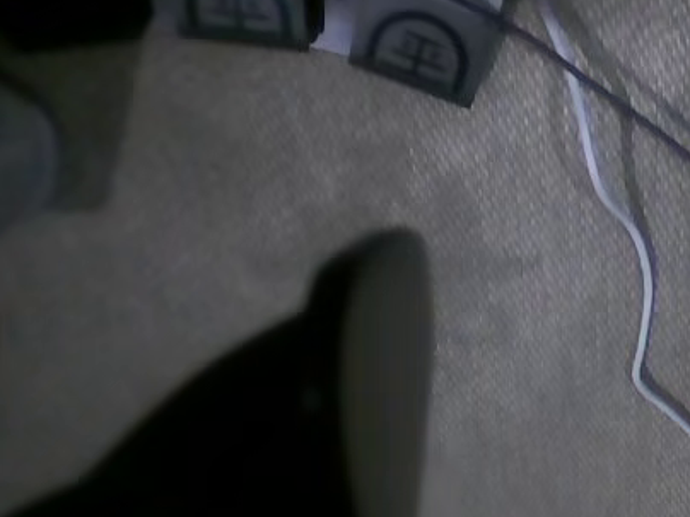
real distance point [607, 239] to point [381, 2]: 242 mm
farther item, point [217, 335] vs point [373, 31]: Point [217, 335]
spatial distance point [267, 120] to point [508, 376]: 289 mm
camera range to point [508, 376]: 805 mm
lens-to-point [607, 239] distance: 712 mm
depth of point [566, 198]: 706 mm
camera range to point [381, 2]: 652 mm
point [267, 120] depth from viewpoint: 748 mm
